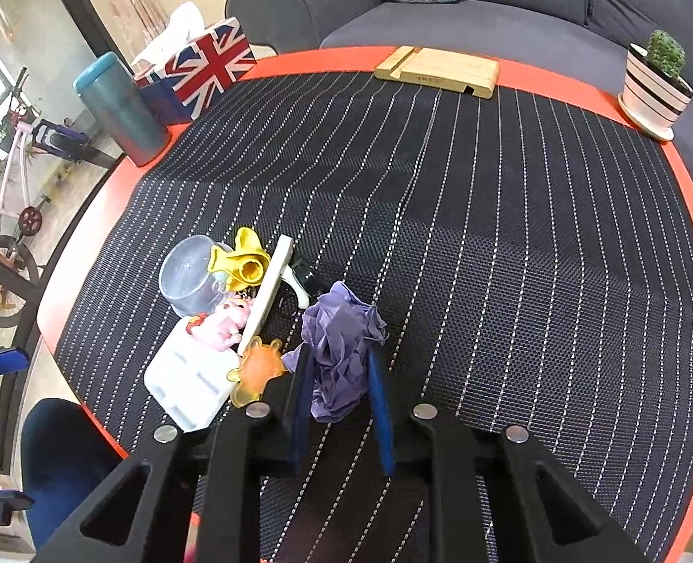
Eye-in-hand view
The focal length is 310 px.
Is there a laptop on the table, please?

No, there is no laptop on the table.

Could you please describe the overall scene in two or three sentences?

A gripper reaches over a table with an orange-red edge, covered by a black mat with light dotted lines. Several small items are grouped on the left of the mat, while a bottle, a tissue box, a wooden piece and a potted plant sit around the table's edge. A grey sofa is visible in the background.

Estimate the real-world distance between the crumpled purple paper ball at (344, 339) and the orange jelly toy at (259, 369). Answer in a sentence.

From the crumpled purple paper ball at (344, 339) to the orange jelly toy at (259, 369) it is 5.5 cm.

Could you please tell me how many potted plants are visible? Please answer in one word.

One

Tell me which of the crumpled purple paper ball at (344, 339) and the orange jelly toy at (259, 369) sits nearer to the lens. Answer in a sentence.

In this photo, of the crumpled purple paper ball at (344, 339) and the orange jelly toy at (259, 369), the one closer to the camera is the crumpled purple paper ball.

